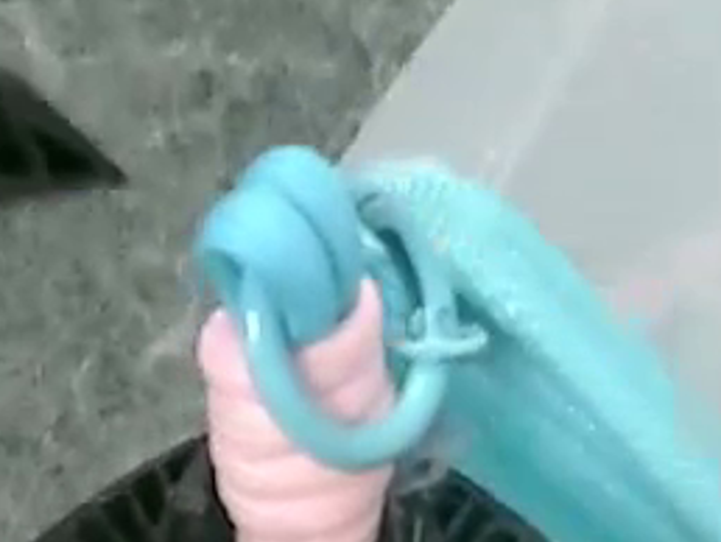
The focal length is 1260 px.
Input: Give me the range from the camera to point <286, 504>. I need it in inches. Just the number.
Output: 4.5
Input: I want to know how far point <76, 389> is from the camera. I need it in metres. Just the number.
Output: 0.240
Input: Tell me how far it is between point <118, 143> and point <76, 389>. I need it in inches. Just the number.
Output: 1.9
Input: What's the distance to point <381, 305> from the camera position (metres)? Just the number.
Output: 0.115
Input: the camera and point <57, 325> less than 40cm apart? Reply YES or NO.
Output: YES
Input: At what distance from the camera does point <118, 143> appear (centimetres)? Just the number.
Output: 24.4
